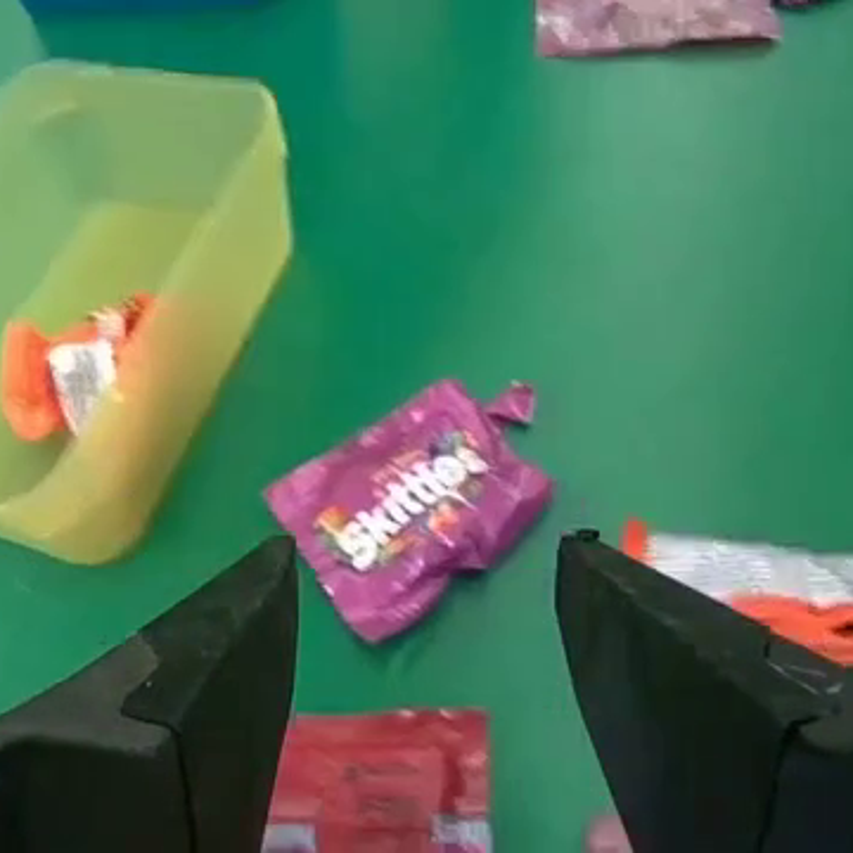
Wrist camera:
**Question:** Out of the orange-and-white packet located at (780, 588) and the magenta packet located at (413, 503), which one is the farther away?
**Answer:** the magenta packet

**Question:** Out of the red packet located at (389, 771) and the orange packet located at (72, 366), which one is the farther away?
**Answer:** the orange packet

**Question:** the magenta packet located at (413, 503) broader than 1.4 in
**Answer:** yep

